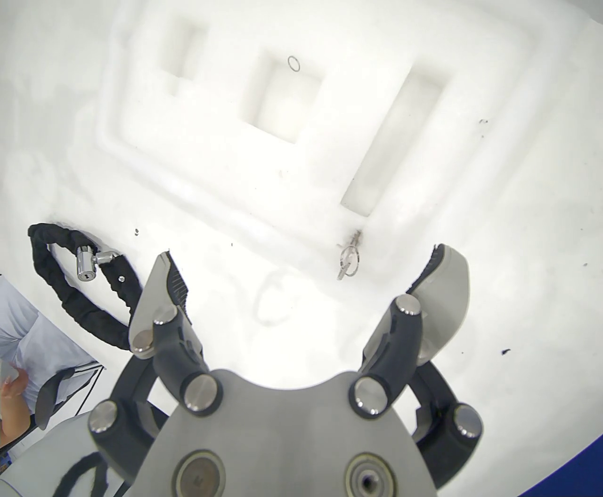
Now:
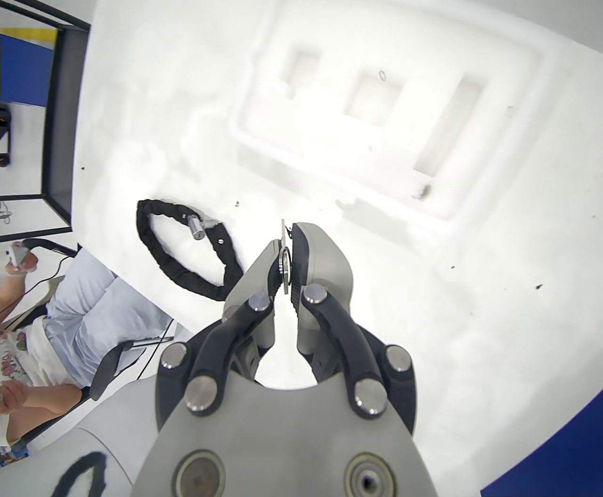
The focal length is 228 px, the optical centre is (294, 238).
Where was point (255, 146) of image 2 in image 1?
[132, 164]
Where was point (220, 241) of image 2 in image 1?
[121, 278]
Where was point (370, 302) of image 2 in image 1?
[304, 359]
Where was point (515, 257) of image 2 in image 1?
[482, 316]
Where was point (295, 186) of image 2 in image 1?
[203, 213]
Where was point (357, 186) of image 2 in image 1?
[266, 225]
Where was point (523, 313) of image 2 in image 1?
[488, 382]
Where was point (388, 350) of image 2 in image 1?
on the gripper
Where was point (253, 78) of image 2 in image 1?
[124, 69]
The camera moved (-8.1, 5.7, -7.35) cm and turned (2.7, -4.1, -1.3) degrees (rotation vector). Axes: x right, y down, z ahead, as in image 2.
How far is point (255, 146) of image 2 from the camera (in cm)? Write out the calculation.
In image 1: (132, 164)
Lens distortion: small
With the camera's turn undone = (132, 164) rotated by (-2.7, 4.1, 1.3) degrees = (159, 176)
Disparity in x = 159 - 255 = -96 px
Pixels from centre = 159 - 294 = -135 px
Depth = (focal length * move right - pixels from centre * move ahead) / disparity = (228 * (-8.1) - (-135) * (-7.35)) / (-96) = (-1846.8 - 992.25) / (-96) = -2839.05 / (-96) = 29.6 cm
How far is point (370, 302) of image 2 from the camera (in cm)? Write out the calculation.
In image 1: (304, 359)
Lens distortion: small
With the camera's turn undone = (304, 359) rotated by (-2.7, 4.1, 1.3) degrees = (318, 374)
Disparity in y = 374 - 302 = 72 px
Pixels from centre = 374 - 238 = 136 px
Depth = (focal length * move down - pixels from centre * move ahead) / disparity = (228 * 5.7 - 136 * (-7.35)) / 72 = (1299.6 - (-999.6)) / 72 = 2299.2 / 72 = 31.9 cm
